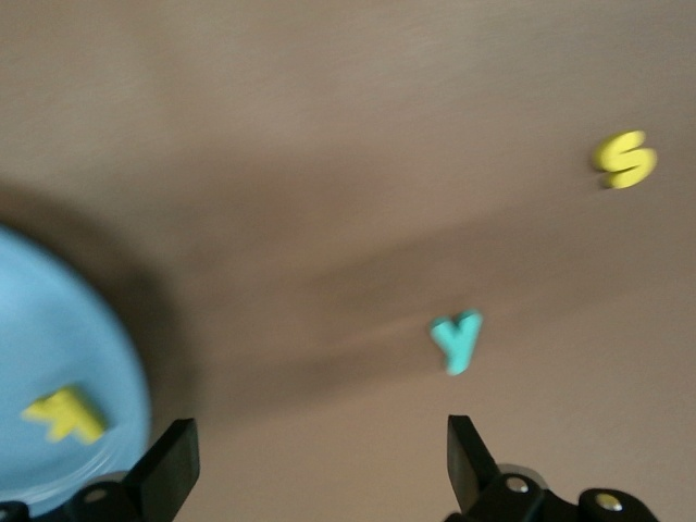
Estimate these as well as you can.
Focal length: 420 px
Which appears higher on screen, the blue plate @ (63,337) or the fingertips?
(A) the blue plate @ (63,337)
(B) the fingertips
(A)
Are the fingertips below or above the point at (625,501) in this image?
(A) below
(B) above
(B)
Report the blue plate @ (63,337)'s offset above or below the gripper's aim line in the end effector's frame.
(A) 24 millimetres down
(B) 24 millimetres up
(B)
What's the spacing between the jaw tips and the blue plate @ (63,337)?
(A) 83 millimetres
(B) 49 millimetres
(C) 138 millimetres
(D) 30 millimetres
(C)
